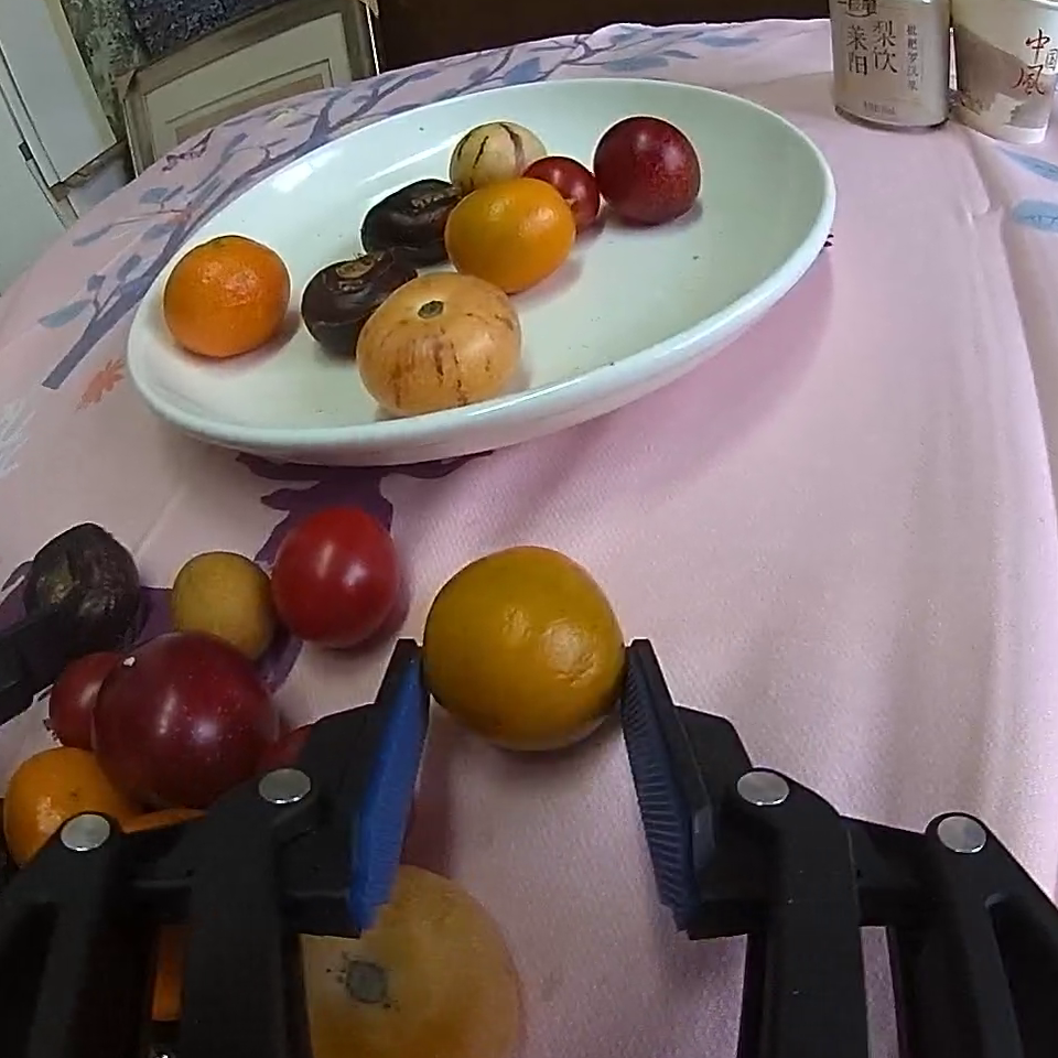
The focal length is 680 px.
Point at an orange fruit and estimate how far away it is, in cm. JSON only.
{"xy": [524, 647], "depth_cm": 10.7}
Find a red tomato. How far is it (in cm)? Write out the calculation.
Location: (336, 575)
Endpoints: (325, 509), (347, 649)
Apparent size = sqrt((347 - 325)^2 + (649 - 509)^2) = 142 px
Real size ≈ 3.1 cm
Depth = focal length * real size / apparent size = 680 * 3.1 / 142 = 14.8 cm
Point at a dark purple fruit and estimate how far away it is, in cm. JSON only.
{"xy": [83, 581], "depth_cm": 15.7}
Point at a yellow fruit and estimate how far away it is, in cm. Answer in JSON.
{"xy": [223, 603], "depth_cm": 14.2}
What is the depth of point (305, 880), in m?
0.063
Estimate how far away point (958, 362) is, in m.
0.163
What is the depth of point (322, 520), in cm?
14.5
